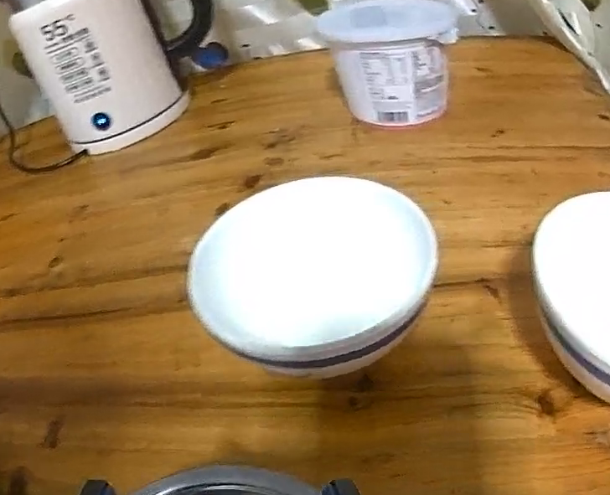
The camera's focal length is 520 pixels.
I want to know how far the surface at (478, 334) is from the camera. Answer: Its depth is about 251 mm.
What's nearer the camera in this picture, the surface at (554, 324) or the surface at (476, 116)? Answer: It looks like the surface at (554, 324) is nearer.
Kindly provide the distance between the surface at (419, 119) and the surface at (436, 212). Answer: 116 mm or so.
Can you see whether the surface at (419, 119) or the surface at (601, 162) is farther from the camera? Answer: The surface at (419, 119) is more distant.
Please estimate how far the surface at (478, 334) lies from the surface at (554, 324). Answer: 70 mm or so.
